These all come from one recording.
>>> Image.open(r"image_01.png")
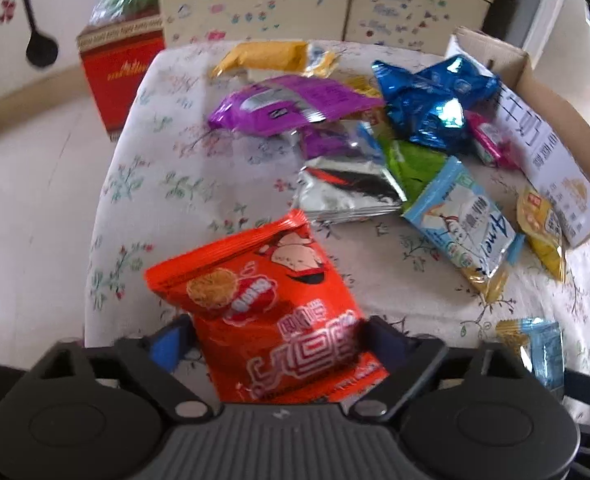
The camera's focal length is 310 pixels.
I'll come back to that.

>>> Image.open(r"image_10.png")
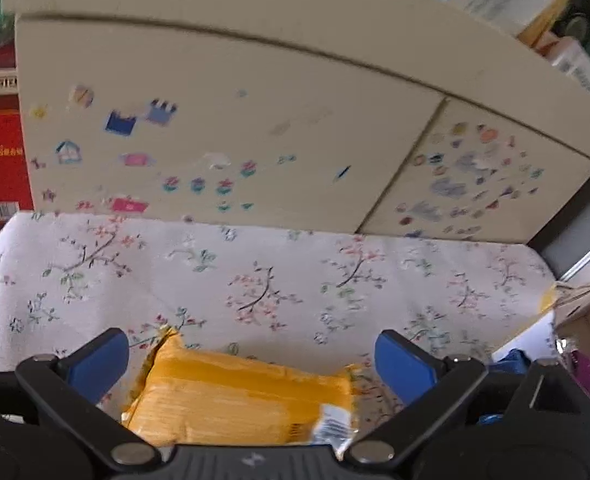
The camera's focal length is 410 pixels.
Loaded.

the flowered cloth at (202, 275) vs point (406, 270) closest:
the flowered cloth at (202, 275)
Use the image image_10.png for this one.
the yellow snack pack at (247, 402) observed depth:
18 cm
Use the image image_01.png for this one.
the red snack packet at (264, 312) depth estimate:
12 cm
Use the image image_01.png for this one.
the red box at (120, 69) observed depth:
49 cm
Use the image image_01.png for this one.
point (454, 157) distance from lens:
20 cm
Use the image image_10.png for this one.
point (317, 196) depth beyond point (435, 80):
6 cm
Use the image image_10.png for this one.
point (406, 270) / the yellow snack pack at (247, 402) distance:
21 cm
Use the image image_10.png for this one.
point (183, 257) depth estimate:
28 cm
